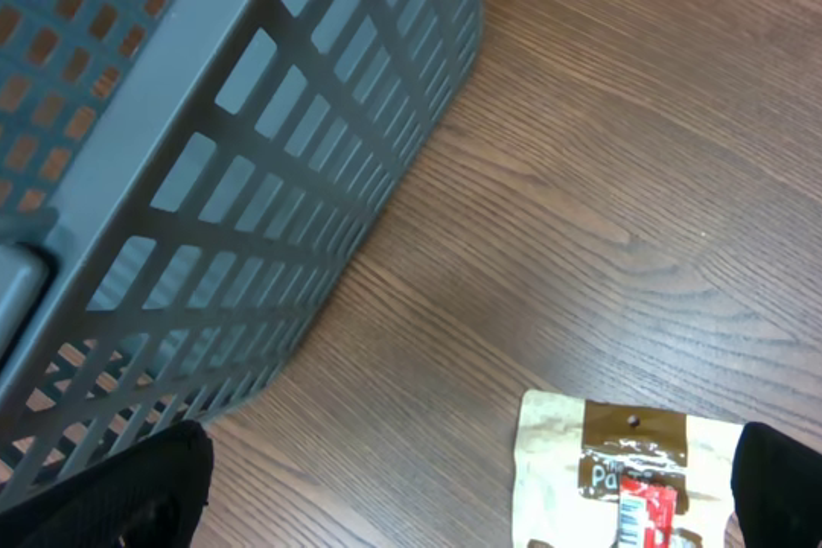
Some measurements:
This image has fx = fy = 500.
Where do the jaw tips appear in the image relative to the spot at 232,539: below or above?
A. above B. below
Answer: A
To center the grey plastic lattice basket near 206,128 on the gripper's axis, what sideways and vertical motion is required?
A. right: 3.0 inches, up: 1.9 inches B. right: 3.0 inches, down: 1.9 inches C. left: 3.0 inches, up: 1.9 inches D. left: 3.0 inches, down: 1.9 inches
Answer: C
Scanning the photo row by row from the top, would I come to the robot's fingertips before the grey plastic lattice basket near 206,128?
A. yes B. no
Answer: B
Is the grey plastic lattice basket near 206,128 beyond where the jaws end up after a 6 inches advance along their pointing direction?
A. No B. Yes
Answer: A
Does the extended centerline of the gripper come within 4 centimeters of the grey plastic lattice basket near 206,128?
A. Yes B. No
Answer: B
